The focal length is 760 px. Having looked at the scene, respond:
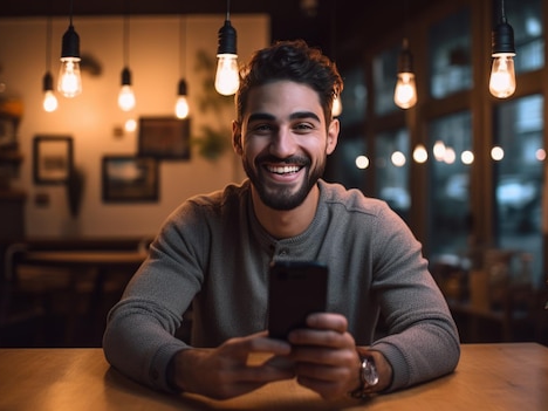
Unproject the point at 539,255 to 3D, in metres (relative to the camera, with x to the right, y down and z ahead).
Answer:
(2.26, 0.43, 6.42)

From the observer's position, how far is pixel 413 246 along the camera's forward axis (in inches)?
79.5

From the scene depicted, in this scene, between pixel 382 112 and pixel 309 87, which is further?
pixel 382 112

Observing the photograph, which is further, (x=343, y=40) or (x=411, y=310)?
(x=343, y=40)

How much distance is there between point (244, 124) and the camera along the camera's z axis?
1.89 m

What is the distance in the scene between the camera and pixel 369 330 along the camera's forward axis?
209cm

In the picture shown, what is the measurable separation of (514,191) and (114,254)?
12.4 ft

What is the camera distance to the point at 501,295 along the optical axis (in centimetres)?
630

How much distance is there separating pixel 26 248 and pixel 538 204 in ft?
16.8

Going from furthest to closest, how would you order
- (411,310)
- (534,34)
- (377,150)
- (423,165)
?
(377,150)
(423,165)
(534,34)
(411,310)

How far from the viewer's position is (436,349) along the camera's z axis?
1690 millimetres

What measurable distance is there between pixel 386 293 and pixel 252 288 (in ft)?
1.17

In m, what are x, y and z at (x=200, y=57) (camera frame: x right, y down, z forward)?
(-0.85, -1.71, 8.78)

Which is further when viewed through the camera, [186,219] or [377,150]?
[377,150]

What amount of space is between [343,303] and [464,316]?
608 centimetres

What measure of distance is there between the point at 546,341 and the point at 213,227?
4703 mm

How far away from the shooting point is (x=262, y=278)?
202 centimetres

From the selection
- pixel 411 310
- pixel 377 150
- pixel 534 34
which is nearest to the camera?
pixel 411 310

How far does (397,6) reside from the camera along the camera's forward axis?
29.5ft

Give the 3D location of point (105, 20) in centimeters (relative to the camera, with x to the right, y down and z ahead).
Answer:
(-198, -218, 893)

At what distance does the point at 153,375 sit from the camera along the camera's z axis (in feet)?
5.17

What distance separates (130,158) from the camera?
29.5 ft

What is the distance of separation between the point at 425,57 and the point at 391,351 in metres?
7.51
